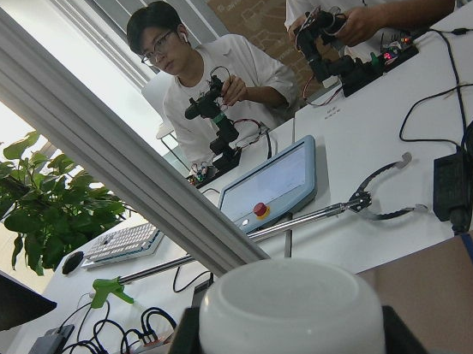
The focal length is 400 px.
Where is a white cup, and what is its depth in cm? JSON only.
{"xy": [285, 322], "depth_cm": 10.9}
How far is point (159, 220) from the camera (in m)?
0.446
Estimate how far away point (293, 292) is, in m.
0.126
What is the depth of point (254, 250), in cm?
48.8
